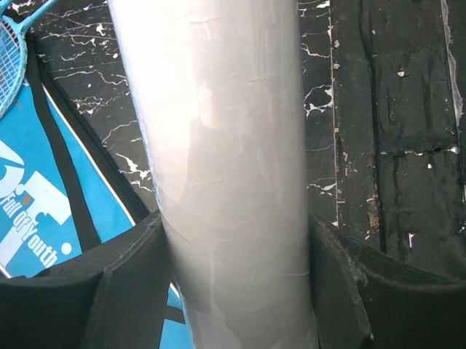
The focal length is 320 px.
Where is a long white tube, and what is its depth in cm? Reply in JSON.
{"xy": [210, 50], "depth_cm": 8.2}
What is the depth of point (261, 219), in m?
0.097
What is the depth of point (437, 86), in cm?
27.5
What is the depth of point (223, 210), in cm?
9.5
